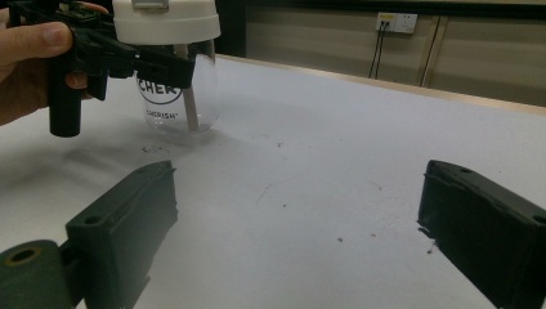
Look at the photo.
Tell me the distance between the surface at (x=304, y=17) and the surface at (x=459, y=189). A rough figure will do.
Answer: 159 cm
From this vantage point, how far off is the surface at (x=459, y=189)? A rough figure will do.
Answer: 8 cm
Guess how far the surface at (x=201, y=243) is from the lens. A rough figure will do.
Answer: 18 cm
